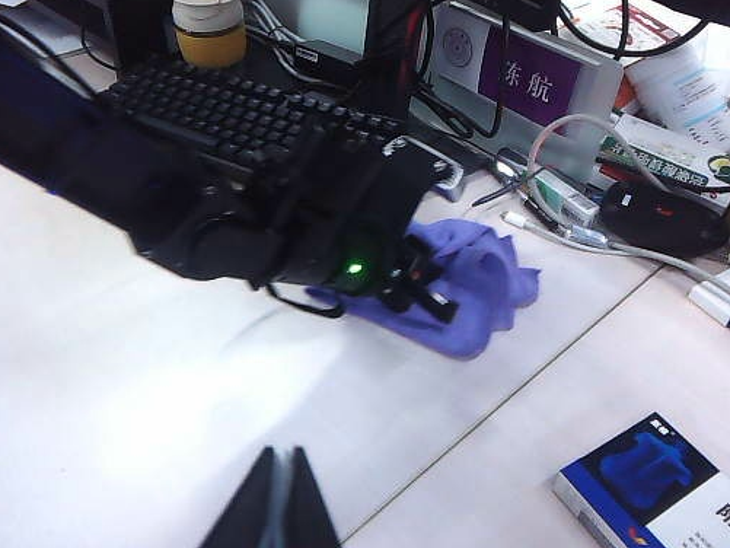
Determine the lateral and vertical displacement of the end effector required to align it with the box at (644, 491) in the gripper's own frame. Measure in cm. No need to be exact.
Move 20 cm to the right and 30 cm down.
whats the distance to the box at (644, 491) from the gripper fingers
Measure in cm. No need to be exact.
I estimate 42 cm.
